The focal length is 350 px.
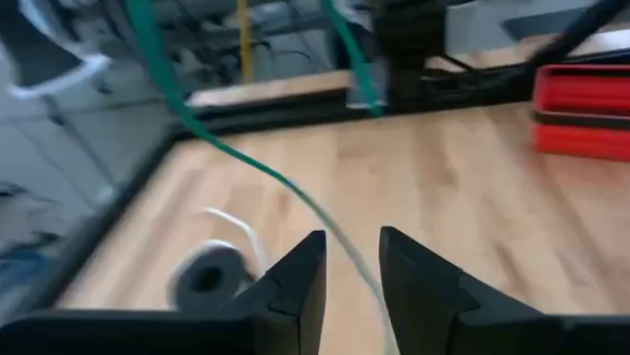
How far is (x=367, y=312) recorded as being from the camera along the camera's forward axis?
0.27 metres

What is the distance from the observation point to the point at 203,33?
88.69 inches

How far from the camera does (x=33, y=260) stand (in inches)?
61.37

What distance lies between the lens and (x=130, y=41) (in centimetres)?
216.4

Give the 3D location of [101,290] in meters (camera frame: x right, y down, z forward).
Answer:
(-0.214, 0.113, 0.347)

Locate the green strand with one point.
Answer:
(326, 219)

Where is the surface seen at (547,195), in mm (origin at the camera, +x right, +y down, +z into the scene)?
(219, 17, 318)

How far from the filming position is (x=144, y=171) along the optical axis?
48.6 centimetres

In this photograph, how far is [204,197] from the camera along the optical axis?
0.43 metres

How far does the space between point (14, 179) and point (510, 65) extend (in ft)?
9.24

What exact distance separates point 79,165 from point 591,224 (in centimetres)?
259.8

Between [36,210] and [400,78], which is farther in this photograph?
[36,210]

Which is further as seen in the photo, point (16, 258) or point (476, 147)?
point (16, 258)

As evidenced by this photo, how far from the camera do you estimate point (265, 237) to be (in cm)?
35.5

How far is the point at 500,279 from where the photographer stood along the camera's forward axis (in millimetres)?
265

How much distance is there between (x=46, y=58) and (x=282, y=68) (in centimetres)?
111.2

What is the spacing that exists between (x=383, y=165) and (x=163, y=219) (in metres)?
0.27
